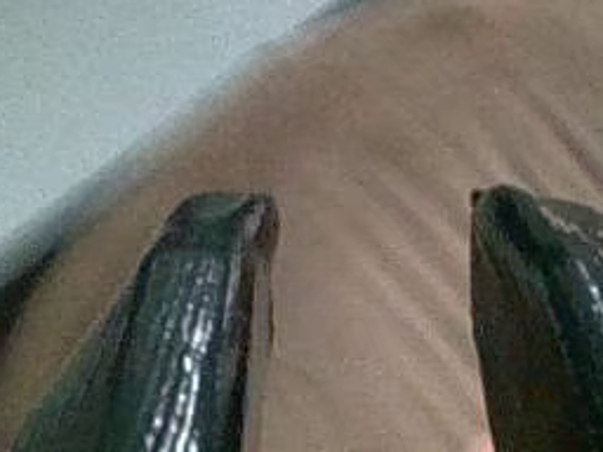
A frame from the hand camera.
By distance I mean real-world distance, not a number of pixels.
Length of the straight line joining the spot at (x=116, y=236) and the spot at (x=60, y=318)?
~5.4cm

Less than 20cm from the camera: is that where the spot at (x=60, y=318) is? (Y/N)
N

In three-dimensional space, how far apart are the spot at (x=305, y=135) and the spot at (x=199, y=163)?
~6.2cm

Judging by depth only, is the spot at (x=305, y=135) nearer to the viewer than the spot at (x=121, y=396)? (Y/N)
N

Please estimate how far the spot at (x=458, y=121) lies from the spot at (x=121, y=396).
~51.6cm

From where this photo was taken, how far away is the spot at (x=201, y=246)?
~8.2cm

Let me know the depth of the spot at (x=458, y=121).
~56.7cm

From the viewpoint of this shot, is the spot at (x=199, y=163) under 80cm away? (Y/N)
Y

